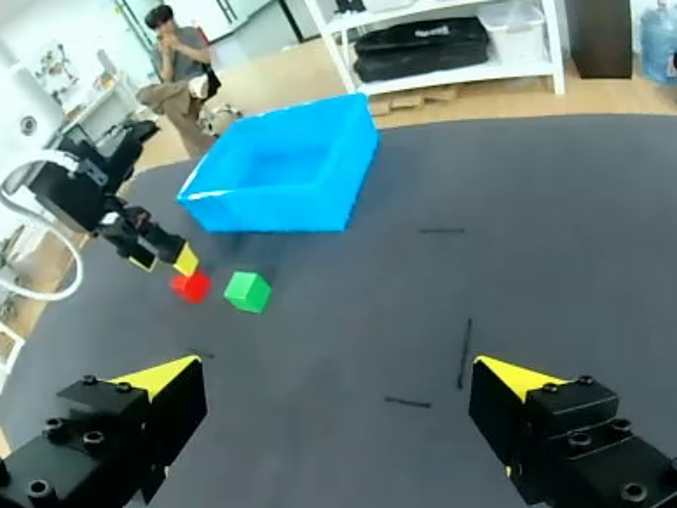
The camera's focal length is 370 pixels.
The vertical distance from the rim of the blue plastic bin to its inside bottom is 0.073 metres.
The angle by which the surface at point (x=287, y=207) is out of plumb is 4 deg.
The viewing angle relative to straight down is 45 deg.
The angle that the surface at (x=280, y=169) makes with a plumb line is 86 deg.
